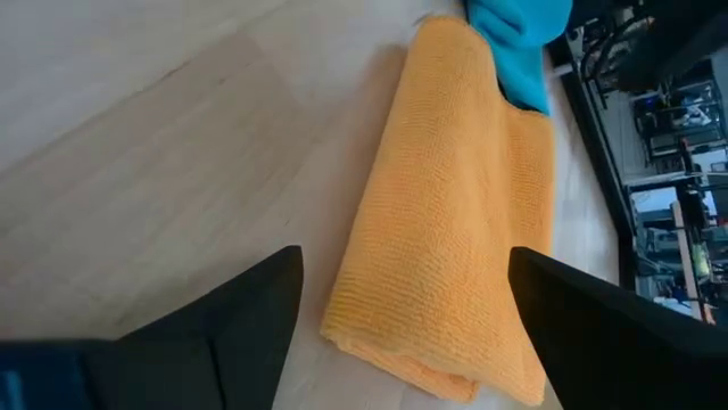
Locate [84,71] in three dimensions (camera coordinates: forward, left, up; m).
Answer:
(0.077, 0.060, 0.028)

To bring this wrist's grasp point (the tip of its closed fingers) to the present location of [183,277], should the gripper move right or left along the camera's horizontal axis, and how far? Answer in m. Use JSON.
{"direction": "left", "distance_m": 0.054}

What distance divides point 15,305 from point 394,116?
0.135 meters

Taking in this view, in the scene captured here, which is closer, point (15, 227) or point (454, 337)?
point (15, 227)

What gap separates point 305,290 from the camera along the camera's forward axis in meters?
0.113

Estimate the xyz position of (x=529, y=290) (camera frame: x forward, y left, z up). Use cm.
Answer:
(8.3, -3.7, -1.9)

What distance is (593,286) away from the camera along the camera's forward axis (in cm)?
7.6

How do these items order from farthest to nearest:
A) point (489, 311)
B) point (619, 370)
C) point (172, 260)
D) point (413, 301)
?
point (489, 311)
point (413, 301)
point (172, 260)
point (619, 370)

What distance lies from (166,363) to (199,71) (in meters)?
0.077

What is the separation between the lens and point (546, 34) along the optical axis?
274 millimetres

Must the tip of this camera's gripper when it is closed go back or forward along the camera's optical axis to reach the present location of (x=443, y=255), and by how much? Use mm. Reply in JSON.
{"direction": "forward", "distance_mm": 25}

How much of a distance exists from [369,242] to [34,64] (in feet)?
0.320

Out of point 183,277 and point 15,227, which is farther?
point 183,277

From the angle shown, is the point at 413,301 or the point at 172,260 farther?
the point at 413,301

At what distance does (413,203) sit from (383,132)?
0.050 metres

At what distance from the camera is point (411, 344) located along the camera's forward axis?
12.1cm

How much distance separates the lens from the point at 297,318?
0.362 ft

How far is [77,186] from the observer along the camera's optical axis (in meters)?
0.074

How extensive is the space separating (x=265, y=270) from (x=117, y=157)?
0.040 m

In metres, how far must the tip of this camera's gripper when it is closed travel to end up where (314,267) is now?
0.029

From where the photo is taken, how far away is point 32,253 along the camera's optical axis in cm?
6.8

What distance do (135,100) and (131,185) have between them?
2.0 centimetres

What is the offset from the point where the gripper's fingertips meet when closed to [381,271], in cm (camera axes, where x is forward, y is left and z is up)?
(1.6, 0.6, -0.4)

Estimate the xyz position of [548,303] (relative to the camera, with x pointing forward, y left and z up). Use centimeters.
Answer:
(7.7, -3.8, -2.0)

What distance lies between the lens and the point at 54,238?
70 mm

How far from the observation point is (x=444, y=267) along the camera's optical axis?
0.133m

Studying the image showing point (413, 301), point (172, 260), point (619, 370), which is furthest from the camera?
point (413, 301)
